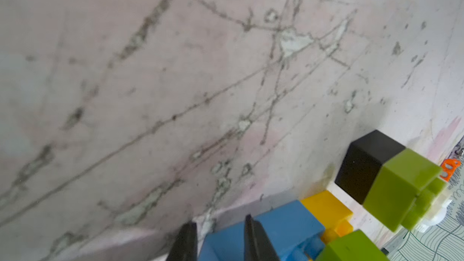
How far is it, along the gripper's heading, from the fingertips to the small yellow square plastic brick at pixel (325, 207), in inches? 1.6
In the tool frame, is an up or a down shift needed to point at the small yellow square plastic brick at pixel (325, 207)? down
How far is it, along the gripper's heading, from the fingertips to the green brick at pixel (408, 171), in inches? 1.6
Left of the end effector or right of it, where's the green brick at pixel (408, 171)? right
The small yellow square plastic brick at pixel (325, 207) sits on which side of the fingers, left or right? right
